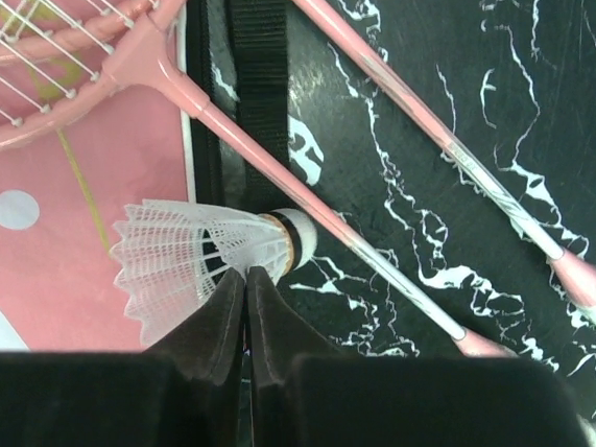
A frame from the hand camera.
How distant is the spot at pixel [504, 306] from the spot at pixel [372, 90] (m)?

The distance is about 0.168 meters.

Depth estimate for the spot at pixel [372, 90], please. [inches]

Depth: 7.3 inches.

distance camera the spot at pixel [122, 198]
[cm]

Roughly 16.4 centimeters from the viewpoint.

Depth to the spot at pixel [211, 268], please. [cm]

It's 15.0 centimeters away.

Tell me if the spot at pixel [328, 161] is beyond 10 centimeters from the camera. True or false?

True.

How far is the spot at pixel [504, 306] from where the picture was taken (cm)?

Maybe 28.2 centimeters.

